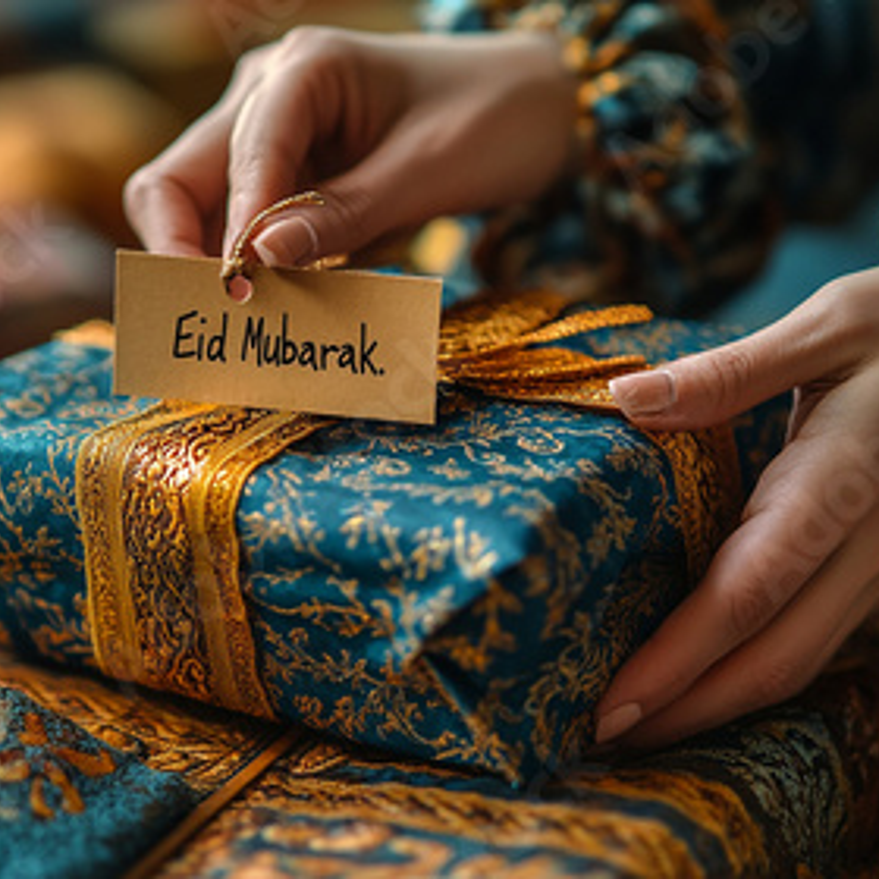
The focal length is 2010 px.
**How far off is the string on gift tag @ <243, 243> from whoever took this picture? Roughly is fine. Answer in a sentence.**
The camera is separated from the string on gift tag @ <243, 243> by 22 inches.

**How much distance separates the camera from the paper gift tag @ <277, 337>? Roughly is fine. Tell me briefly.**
The depth of the paper gift tag @ <277, 337> is 22 inches.

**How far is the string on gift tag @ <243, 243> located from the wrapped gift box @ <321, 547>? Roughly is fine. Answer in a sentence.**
The distance separating the string on gift tag @ <243, 243> and the wrapped gift box @ <321, 547> is roughly 4 inches.

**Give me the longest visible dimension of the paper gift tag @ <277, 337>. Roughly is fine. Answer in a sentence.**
Along its longest axis, the paper gift tag @ <277, 337> measures 4 inches.

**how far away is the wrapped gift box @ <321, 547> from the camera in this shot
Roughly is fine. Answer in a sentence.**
The wrapped gift box @ <321, 547> appears at a camera distance of 21 inches.

